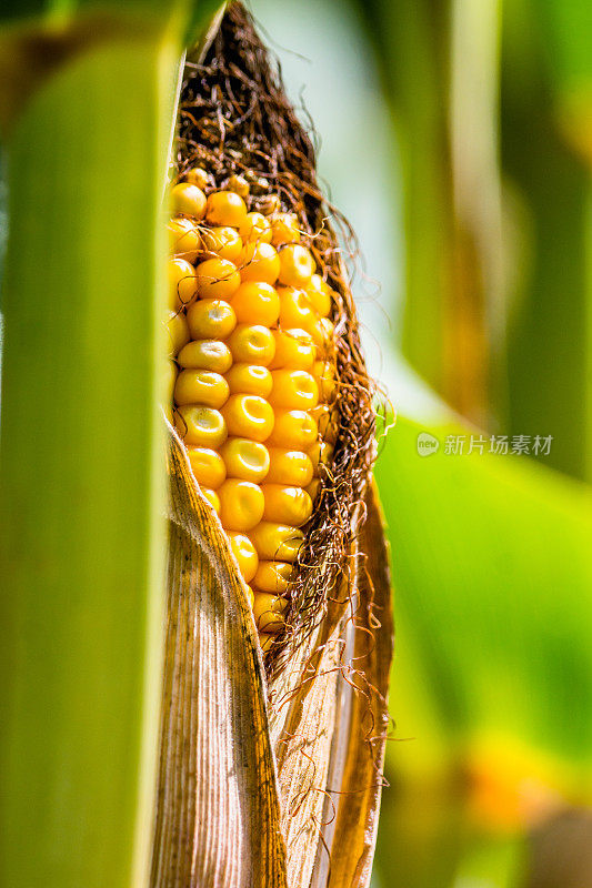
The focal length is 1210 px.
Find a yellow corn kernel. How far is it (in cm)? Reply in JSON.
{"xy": [182, 283], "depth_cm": 21.9}
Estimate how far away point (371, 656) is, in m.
0.253
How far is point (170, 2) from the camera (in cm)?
15.4
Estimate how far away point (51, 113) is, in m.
0.157
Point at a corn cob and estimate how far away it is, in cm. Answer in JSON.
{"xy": [250, 374], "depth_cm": 21.9}
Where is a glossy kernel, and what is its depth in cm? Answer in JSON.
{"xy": [201, 389], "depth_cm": 21.5}
